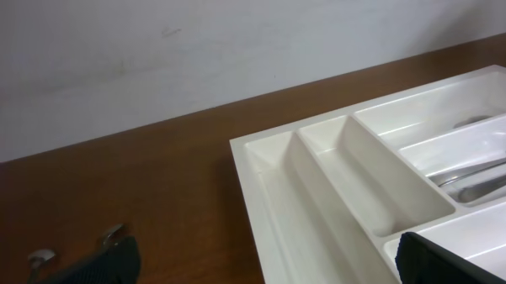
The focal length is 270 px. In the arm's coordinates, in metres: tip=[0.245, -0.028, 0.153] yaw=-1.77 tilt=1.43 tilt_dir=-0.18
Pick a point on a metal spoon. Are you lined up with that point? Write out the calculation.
Metal spoon: pixel (450, 176)
Where the gripper would land if lowered straight down: below the picture
Gap right in the picture ≈ 0.188 m
Gap up in the picture ≈ 0.187 m
Picture right, in the arm's axes = (cos(yaw), sin(yaw)) = (cos(-1.77), sin(-1.77)) = (-0.198, -0.980)
Picture up, in the arm's axes = (-sin(yaw), cos(yaw)) = (0.980, -0.198)
Move = gap right * picture right + gap up * picture up = 0.188 * (-0.198, -0.980) + 0.187 * (0.980, -0.198) = (0.146, -0.221) m
Target = tip + move = (0.245, -0.028) + (0.146, -0.221) = (0.391, -0.249) m
Distance to move = sqrt(0.146^2 + (-0.221)^2) = 0.265 m
Lined up (within 0.02 m)? 0.265 >= 0.02, so no
